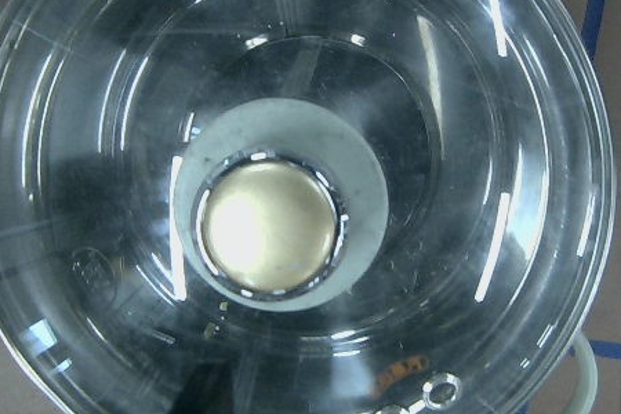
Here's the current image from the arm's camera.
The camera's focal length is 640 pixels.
### I'm trying to aim at the lid — tell me the sideways and up/down shift. Answer in a sentence.
You point straight at the lid after moving 3.9 cm to the left and 5.6 cm up.

### What distance separates the lid from the camera? Tell me briefly.
The lid is at a depth of 19.5 cm.

